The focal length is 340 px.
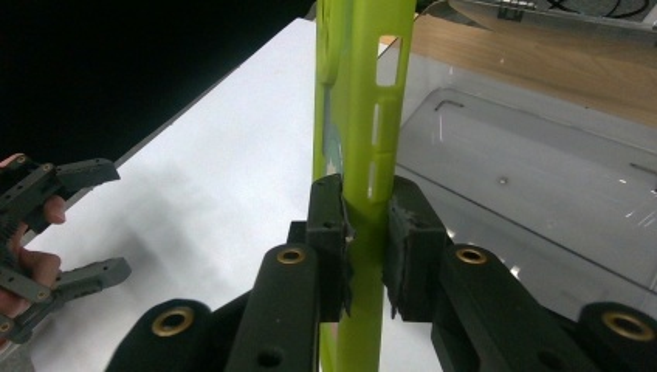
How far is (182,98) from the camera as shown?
3.481ft

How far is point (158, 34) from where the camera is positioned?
3.028 feet

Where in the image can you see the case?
[364,109]

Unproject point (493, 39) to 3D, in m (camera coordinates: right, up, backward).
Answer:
(0.206, 0.181, -0.416)

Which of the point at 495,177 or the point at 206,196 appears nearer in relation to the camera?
the point at 495,177

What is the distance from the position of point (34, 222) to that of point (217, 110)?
0.234 meters

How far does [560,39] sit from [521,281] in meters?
0.188

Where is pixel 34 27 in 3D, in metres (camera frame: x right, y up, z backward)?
(-0.618, 0.334, -0.707)

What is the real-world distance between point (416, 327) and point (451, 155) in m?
0.158

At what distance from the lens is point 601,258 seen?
0.782 ft

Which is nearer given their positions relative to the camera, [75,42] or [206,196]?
[206,196]

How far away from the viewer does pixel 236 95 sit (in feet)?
1.481

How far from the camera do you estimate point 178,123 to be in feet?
1.475

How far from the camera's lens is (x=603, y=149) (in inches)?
11.07

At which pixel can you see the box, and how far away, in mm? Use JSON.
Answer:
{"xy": [535, 179], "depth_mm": 283}

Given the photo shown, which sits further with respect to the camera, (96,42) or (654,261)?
(96,42)

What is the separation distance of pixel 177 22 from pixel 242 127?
0.743 m

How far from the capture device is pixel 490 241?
0.868 feet

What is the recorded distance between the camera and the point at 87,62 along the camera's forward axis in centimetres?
81.2
